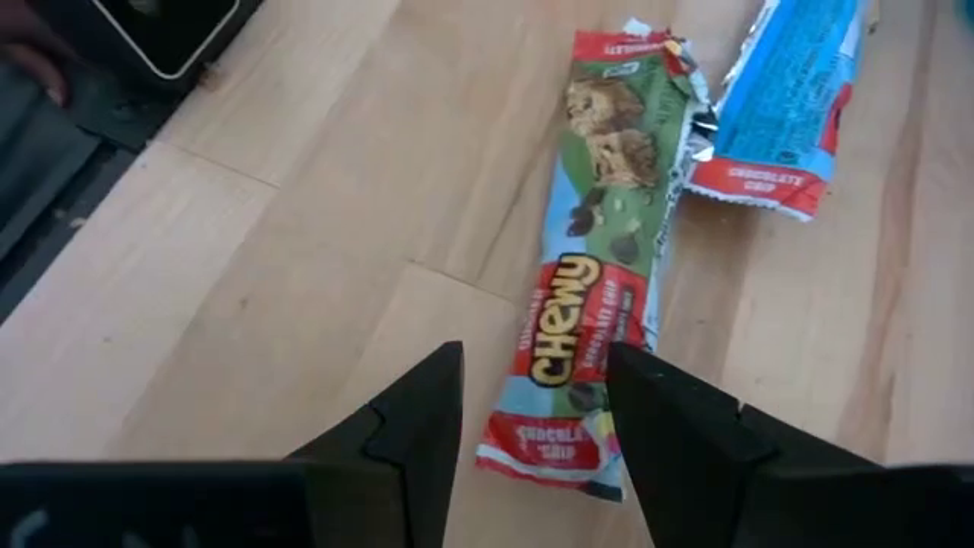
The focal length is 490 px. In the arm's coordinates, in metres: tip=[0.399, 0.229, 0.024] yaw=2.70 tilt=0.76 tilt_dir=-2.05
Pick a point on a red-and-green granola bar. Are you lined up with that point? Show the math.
Red-and-green granola bar: pixel (598, 282)
Spot straight below the gripper: (536, 364)
Gap right in the picture ≈ 0.014 m
Gap up in the picture ≈ 0.019 m
Picture right, in the arm's axes = (cos(yaw), sin(yaw)) = (cos(2.70), sin(2.70)) = (-0.904, 0.427)
Picture up, in the arm's axes = (-sin(yaw), cos(yaw)) = (-0.427, -0.904)
Move = gap right · picture right + gap up · picture up = 0.014 · (-0.904, 0.427) + 0.019 · (-0.427, -0.904) = (-0.021, -0.011) m
Goal = tip + move = (0.399, 0.229) + (-0.021, -0.011) = (0.378, 0.218) m
Length of the move = √((-0.021)² + (-0.011)²) = 0.024 m
Lined up (within 0.02 m)? 0.024 ≥ 0.02, so no
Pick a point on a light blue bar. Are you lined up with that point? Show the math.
Light blue bar: pixel (792, 92)
Spot straight below the gripper: (536, 364)
Gap right in the picture ≈ 0.071 m
Gap up in the picture ≈ 0.074 m
Picture right, in the arm's axes = (cos(yaw), sin(yaw)) = (cos(2.70), sin(2.70)) = (-0.904, 0.427)
Picture up, in the arm's axes = (-sin(yaw), cos(yaw)) = (-0.427, -0.904)
Move = gap right · picture right + gap up · picture up = 0.071 · (-0.904, 0.427) + 0.074 · (-0.427, -0.904) = (-0.096, -0.037) m
Goal = tip + move = (0.399, 0.229) + (-0.096, -0.037) = (0.303, 0.192) m
Length of the move = √((-0.096)² + (-0.037)²) = 0.103 m
Lined up (within 0.02 m)? 0.103 ≥ 0.02, so no
